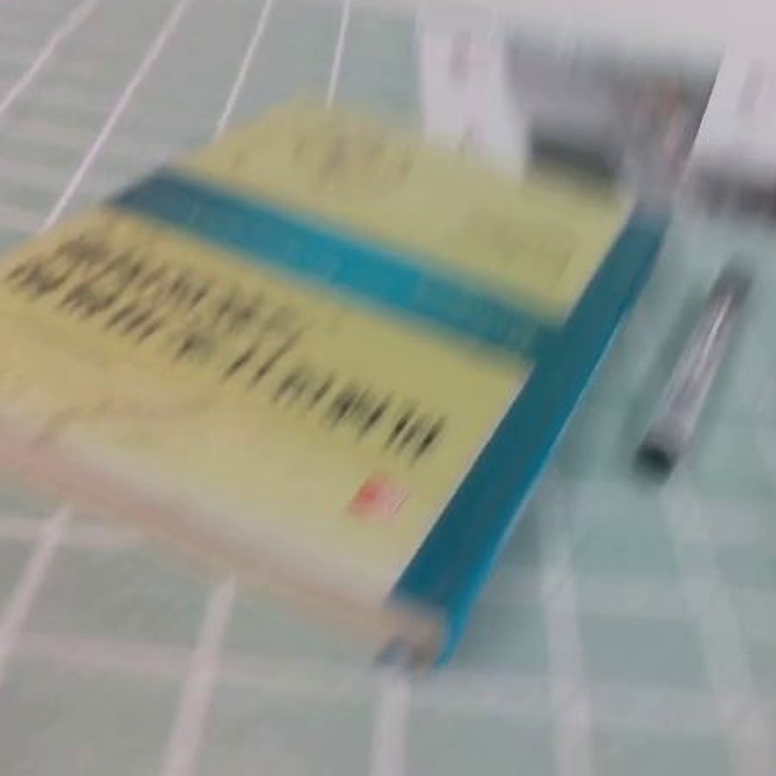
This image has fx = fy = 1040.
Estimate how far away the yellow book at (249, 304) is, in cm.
37.5
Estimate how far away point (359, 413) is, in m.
0.328
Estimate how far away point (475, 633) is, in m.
0.299
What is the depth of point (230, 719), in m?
0.258
